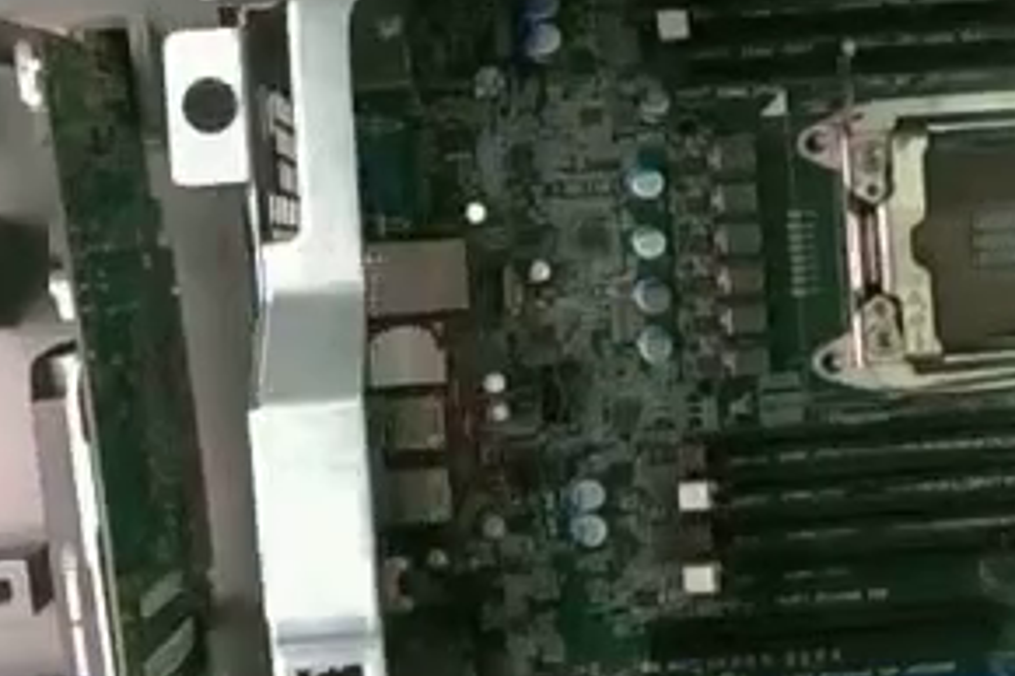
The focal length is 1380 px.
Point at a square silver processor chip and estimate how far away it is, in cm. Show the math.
Location: (1009, 260)
Opposite edges: (993, 91), (1012, 384)
Apparent size = sqrt((1012 - 993)**2 + (384 - 91)**2) = 294 px
Actual size ~ 7.6 cm
Depth = focal length * actual size / apparent size = 1380 * 7.6 / 294 = 35.7 cm
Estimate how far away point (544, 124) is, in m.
0.356
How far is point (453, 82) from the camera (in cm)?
35.6
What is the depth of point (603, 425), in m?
0.357
